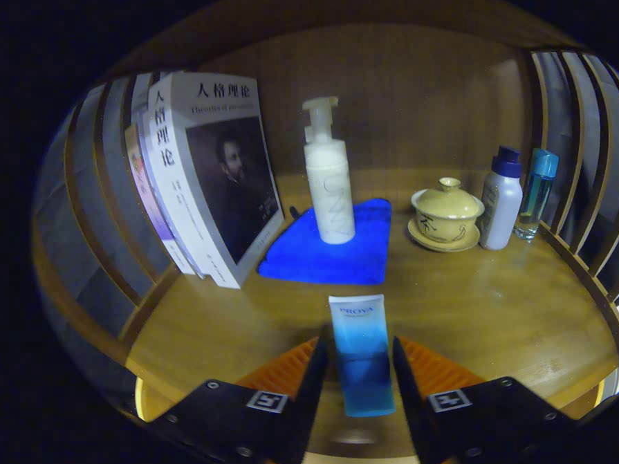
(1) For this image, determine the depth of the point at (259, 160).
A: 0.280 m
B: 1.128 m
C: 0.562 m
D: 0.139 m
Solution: A: 0.280 m
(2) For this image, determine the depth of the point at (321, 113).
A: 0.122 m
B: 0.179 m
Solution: B: 0.179 m
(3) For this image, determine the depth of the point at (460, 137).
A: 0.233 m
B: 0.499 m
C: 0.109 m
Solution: A: 0.233 m
